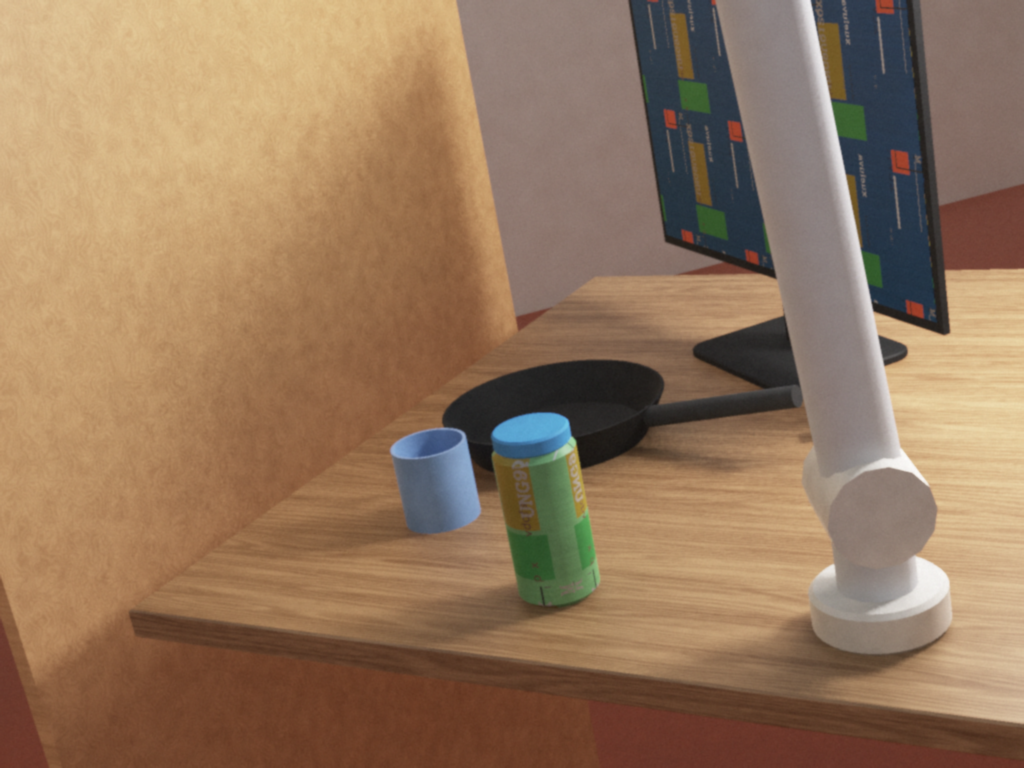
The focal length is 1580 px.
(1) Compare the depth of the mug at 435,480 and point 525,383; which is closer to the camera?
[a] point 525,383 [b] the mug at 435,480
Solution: b
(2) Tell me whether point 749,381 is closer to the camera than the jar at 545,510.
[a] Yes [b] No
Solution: b
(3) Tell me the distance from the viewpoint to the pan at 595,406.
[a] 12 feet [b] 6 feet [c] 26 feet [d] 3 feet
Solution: b
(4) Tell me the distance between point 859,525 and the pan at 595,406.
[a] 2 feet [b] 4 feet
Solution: a
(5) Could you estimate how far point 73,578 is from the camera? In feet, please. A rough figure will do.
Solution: 5 feet.
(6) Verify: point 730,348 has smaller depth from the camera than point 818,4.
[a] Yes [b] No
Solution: b
